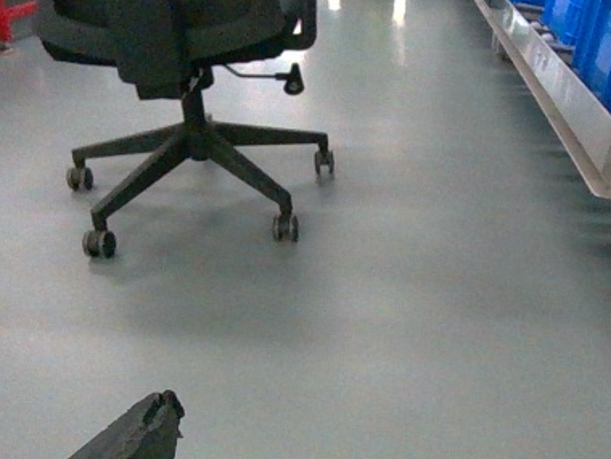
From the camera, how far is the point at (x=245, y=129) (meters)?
It's about 1.595 m away.
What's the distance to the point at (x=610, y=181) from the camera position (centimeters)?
Around 88.5 cm.
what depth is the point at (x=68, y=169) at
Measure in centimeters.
The camera is 179.2 cm from the point at (x=68, y=169).
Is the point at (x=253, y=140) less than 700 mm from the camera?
no
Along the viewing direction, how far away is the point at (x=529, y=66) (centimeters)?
Close to 133.6 cm.
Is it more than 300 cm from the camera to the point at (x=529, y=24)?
no
